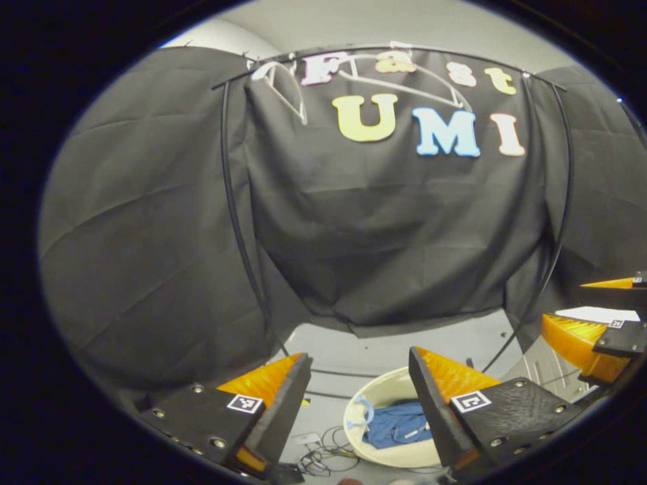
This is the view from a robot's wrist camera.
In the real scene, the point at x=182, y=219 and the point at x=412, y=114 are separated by 1117mm, point to point.
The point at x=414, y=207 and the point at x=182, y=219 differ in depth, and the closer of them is the point at x=182, y=219.
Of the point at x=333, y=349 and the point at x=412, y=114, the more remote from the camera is the point at x=333, y=349.
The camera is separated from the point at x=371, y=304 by 1138mm.
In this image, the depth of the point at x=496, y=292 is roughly 954mm.
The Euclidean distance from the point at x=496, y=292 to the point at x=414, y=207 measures 818mm.
